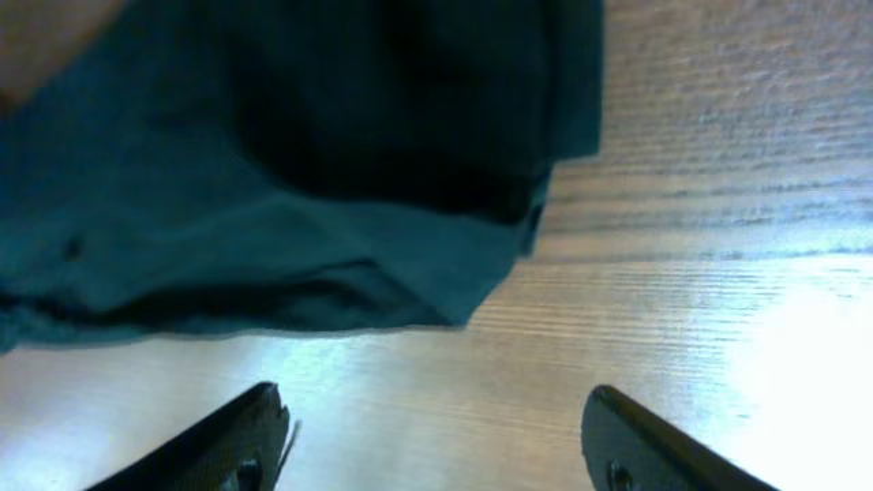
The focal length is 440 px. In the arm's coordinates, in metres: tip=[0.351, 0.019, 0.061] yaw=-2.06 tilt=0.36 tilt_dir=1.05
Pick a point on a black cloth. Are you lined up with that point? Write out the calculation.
Black cloth: at (277, 164)
Where the gripper would land: (501, 274)
Gap right in the picture ≈ -0.081 m
Gap up in the picture ≈ 0.033 m
Picture right, in the arm's axes = (cos(yaw), sin(yaw)) = (cos(-2.06), sin(-2.06)) = (-0.470, -0.883)
Picture up, in the arm's axes = (-sin(yaw), cos(yaw)) = (0.883, -0.470)
Move = gap right · picture right + gap up · picture up = -0.081 · (-0.470, -0.883) + 0.033 · (0.883, -0.470) = (0.067, 0.056) m
Target = tip + move = (0.351, 0.019) + (0.067, 0.056) = (0.418, 0.075) m
Length of the move = √(0.067² + 0.056²) = 0.087 m
Lined up (within 0.02 m)? 0.087 ≥ 0.02, so no
